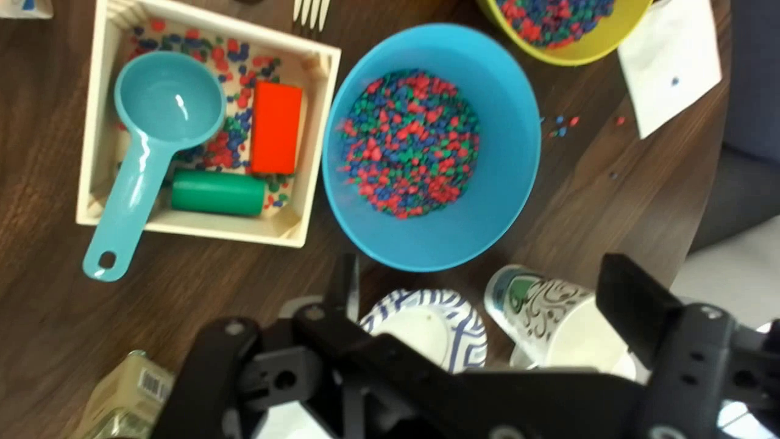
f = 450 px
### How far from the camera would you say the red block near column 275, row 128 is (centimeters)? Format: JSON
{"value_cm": 31.0}

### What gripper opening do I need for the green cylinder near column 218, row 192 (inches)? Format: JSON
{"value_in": 1.1}

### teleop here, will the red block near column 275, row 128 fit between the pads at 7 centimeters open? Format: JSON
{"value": true}

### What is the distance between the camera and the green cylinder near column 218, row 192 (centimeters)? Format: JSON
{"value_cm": 31.3}

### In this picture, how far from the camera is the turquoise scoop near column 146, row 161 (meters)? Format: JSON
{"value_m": 0.266}

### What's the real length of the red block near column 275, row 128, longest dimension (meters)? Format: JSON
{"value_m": 0.062}

